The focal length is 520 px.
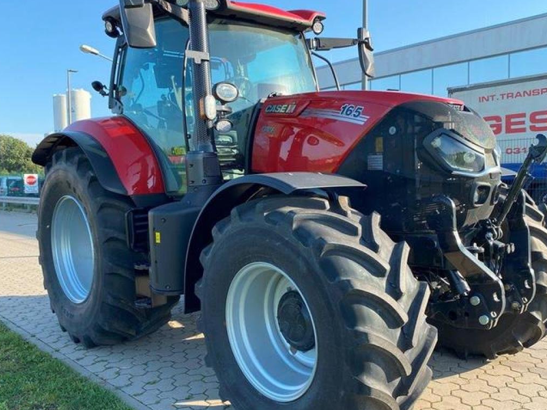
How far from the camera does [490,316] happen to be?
3.21 meters

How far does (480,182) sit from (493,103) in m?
12.0

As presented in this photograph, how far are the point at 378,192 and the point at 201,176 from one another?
1257mm

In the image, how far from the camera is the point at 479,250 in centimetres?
320

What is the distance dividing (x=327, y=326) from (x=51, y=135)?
11.5ft

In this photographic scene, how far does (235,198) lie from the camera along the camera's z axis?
3242mm

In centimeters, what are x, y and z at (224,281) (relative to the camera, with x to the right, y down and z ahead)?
(-28, 43, 296)

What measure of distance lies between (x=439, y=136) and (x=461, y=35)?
64.8 ft

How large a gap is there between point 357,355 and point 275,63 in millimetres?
2670

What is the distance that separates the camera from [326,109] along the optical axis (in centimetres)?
328

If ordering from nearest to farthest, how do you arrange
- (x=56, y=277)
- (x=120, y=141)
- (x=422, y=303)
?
(x=422, y=303)
(x=120, y=141)
(x=56, y=277)

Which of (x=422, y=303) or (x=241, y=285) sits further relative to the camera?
(x=241, y=285)

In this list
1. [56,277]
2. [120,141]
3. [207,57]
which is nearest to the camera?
[207,57]

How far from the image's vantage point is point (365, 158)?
314cm

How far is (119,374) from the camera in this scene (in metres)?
3.98

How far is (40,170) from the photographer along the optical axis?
135 ft

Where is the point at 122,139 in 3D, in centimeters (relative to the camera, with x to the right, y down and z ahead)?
(-121, -52, 425)

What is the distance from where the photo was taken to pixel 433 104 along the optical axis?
121 inches

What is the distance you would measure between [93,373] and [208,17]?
9.27ft

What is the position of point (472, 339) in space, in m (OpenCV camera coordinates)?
(1.50, 1.01, 3.89)

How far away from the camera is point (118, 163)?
4118mm

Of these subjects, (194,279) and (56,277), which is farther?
(56,277)

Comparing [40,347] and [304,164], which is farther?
[40,347]
